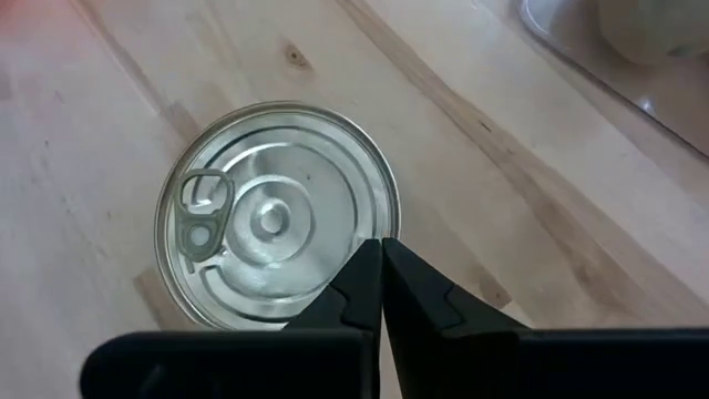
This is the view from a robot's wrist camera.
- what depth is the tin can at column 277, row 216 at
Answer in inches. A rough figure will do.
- It's roughly 5 inches from the lens.
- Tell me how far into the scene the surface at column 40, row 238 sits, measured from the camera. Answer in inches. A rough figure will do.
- Estimated at 7 inches.
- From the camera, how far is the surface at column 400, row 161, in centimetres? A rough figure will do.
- 17 centimetres from the camera.
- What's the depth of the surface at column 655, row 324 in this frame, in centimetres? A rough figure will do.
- 14 centimetres.
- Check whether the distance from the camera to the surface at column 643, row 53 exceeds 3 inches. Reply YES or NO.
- YES
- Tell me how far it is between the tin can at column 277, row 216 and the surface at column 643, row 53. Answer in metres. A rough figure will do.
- It's about 0.17 metres.
